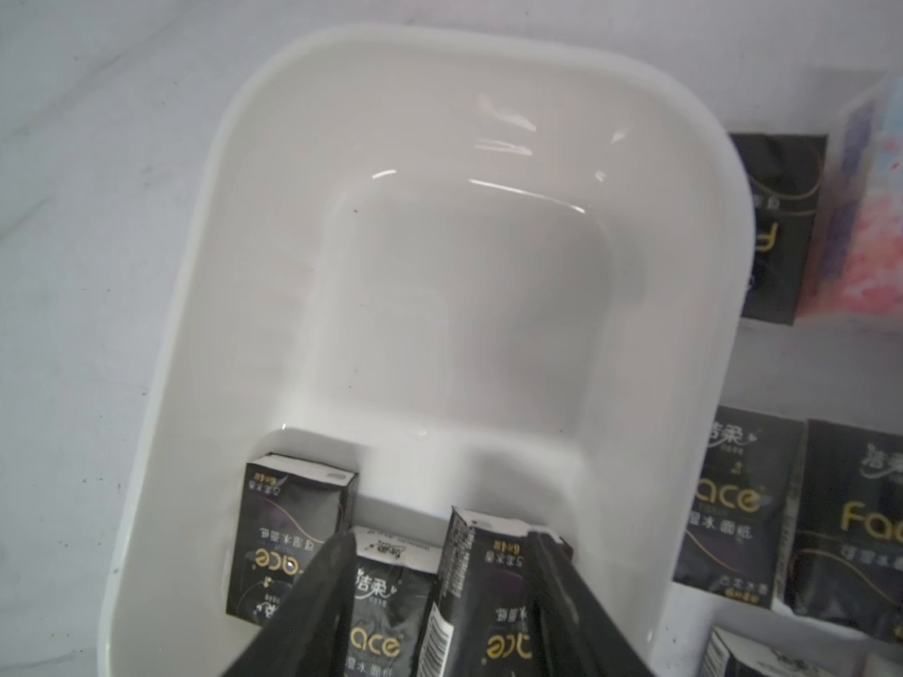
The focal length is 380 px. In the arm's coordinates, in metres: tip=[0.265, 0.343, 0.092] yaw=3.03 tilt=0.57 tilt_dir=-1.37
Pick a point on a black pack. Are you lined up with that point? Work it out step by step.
Black pack: at (881, 562)
Spot straight below the gripper: (477, 474)
Gap right in the picture ~ 0.132 m
Gap up in the picture ~ -0.013 m
Picture right, in the arm's axes = (cos(yaw), sin(yaw)) = (cos(3.03), sin(3.03)) = (-0.994, 0.111)
Picture up, in the arm's axes = (-sin(yaw), cos(yaw)) = (-0.111, -0.994)
Move = gap right * picture right + gap up * picture up = 0.132 * (-0.994, 0.111) + (-0.013) * (-0.111, -0.994) = (-0.130, 0.028) m
New position = tip + move = (0.265, 0.343) + (-0.130, 0.028) = (0.135, 0.371) m
Distance to move = sqrt((-0.130)**2 + 0.028**2) = 0.133 m
Lined up (within 0.02 m)? 0.133 >= 0.02, so no
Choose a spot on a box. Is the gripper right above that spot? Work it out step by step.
Box: at (298, 495)
Spot straight below the gripper: (477, 474)
Gap right in the picture ~ -0.073 m
Gap up in the picture ~ -0.005 m
Picture right, in the arm's axes = (cos(yaw), sin(yaw)) = (cos(3.03), sin(3.03)) = (-0.994, 0.111)
Picture up, in the arm's axes = (-sin(yaw), cos(yaw)) = (-0.111, -0.994)
Move = gap right * picture right + gap up * picture up = -0.073 * (-0.994, 0.111) + (-0.005) * (-0.111, -0.994) = (0.073, -0.003) m
New position = tip + move = (0.265, 0.343) + (0.073, -0.003) = (0.338, 0.340) m
Distance to move = sqrt(0.073**2 + (-0.003)**2) = 0.073 m
Lined up (within 0.02 m)? 0.073 >= 0.02, so no
